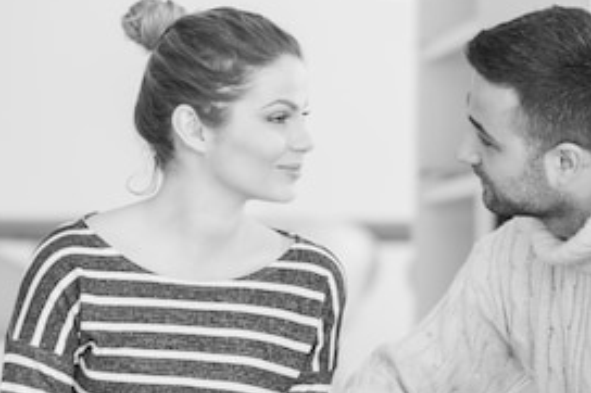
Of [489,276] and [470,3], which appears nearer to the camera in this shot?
[489,276]

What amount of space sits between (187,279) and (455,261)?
2970 mm

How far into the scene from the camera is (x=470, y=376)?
8.46 feet

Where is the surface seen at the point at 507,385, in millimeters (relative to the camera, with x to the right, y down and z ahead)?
(263, 235, 2617)

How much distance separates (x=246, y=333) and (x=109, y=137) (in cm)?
512

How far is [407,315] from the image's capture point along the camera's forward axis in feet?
25.4

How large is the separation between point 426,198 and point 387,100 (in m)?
2.37

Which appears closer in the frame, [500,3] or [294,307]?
[294,307]

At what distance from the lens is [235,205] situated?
2454 millimetres

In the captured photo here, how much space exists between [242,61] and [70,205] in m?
5.09

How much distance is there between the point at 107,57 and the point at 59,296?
517cm

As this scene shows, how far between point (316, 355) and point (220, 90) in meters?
0.33

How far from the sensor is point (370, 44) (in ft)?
25.2

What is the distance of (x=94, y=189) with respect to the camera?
24.4 ft

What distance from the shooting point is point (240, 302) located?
2.40m

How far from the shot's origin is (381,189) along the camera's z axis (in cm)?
765

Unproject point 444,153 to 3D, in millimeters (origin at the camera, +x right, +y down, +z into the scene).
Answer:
(376, -109, 5343)

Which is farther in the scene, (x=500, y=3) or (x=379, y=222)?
(x=379, y=222)

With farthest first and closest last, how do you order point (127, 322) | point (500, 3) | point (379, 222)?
point (379, 222)
point (500, 3)
point (127, 322)

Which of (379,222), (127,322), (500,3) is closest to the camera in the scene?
(127,322)

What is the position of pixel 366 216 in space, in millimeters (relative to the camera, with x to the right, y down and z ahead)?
(255, 71, 7628)

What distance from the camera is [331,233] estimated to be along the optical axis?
694cm

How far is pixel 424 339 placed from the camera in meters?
2.57
